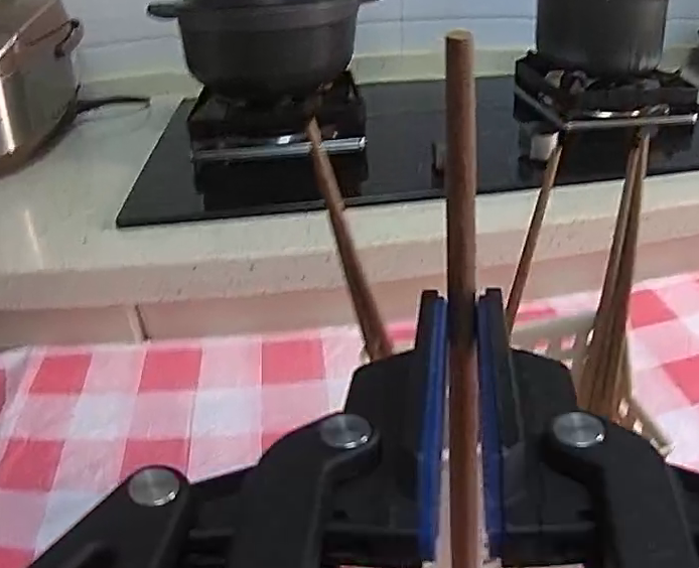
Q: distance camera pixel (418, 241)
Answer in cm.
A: 54.1
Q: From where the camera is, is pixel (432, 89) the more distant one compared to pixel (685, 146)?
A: Yep.
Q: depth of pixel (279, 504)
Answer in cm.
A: 7.3
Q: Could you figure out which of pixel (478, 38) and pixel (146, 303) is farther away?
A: pixel (478, 38)
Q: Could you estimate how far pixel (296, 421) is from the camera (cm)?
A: 49.8
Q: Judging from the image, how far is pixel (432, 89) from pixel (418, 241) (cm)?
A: 48.5
